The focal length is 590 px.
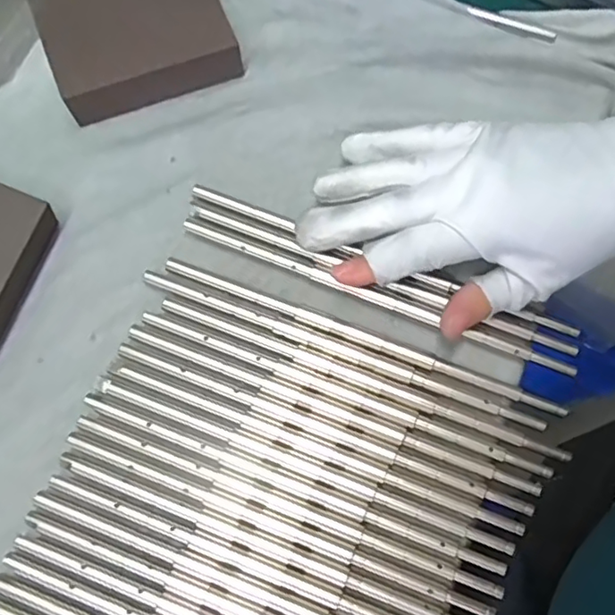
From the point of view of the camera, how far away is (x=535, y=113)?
1.109 feet

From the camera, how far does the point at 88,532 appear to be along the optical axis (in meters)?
0.27

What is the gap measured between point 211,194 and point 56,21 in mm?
123

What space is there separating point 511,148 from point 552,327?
9.1cm

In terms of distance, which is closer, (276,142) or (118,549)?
(118,549)

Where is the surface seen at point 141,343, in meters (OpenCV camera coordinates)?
(-0.083, 0.019, 0.299)

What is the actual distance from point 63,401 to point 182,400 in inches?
2.37

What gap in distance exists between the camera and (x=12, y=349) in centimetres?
30.5

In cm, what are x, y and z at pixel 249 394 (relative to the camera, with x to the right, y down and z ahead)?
(-2.8, 4.3, 29.0)

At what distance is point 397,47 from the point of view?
1.139 feet

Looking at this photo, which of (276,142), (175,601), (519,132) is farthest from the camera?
(276,142)

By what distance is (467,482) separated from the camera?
27.3 centimetres

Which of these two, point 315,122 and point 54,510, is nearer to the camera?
point 54,510

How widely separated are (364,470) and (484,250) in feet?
0.39

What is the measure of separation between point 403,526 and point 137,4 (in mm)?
310

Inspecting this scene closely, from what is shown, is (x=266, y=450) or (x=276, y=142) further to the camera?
(x=276, y=142)

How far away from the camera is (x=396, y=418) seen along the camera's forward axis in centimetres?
28.4

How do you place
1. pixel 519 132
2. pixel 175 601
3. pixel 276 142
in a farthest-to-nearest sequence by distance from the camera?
pixel 276 142 → pixel 519 132 → pixel 175 601

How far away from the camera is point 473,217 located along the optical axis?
273 millimetres

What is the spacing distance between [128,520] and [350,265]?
0.16m

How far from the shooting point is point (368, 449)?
0.28m

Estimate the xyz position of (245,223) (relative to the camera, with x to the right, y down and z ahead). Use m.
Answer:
(-0.033, -0.044, 0.321)

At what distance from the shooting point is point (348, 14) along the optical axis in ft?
1.16
